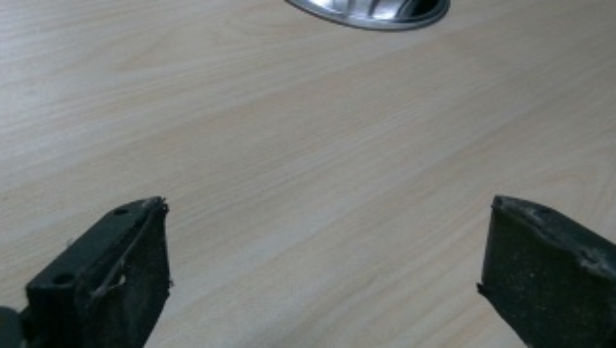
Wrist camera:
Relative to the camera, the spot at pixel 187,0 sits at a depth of 0.270 m.
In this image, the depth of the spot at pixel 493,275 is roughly 0.092 m.
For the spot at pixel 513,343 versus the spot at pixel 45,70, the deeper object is the spot at pixel 45,70.
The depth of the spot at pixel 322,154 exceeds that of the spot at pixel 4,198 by 0.051 m.
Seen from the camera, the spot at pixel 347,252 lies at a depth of 0.163 m.
